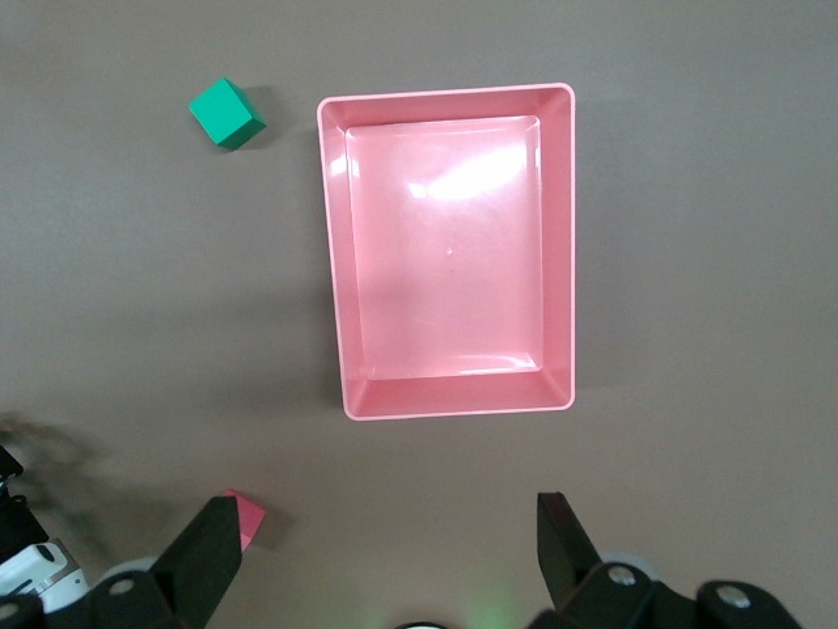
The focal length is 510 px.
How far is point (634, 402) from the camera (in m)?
0.63
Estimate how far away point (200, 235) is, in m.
0.59
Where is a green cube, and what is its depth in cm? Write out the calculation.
Position in the image: (231, 121)
Edge pixels: (205, 131), (248, 99)
Size in pixels = √((248 - 205)² + (131 - 99)²) = 54 px
Real size ≈ 5.6 cm
Depth = focal length · real size / size in pixels = 510 · 5.6 / 54 = 52.9 cm
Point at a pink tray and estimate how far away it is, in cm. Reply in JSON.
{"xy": [449, 184], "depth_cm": 58.0}
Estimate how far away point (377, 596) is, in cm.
69.7
